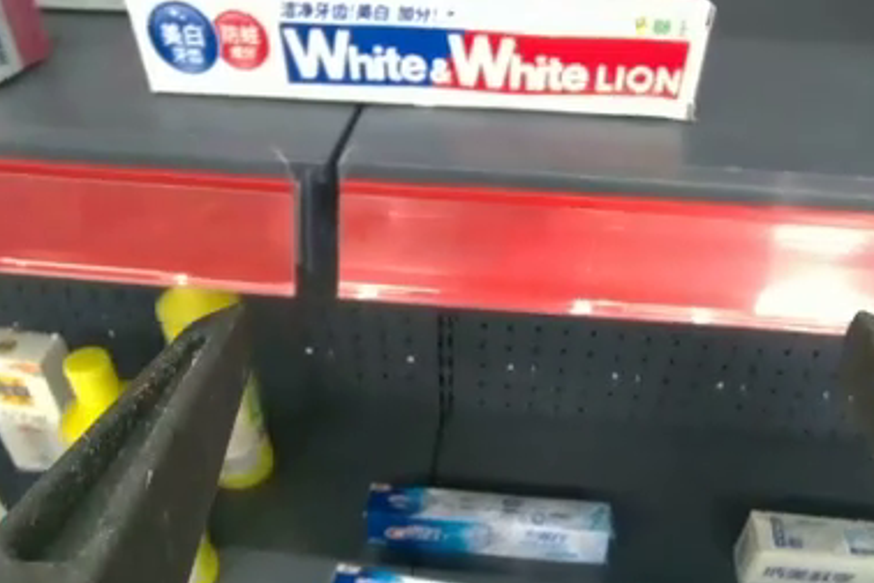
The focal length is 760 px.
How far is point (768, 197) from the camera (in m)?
0.25
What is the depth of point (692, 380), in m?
0.72
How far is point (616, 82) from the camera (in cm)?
28.2
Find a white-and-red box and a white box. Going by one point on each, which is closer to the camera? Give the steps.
White-and-red box: pixel (366, 33), depth ≈ 27.8 cm
White box: pixel (803, 554), depth ≈ 57.9 cm
Compare the depths: 27.8 < 57.9
Answer: white-and-red box
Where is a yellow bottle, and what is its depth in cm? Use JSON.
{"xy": [89, 369], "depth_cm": 45.5}
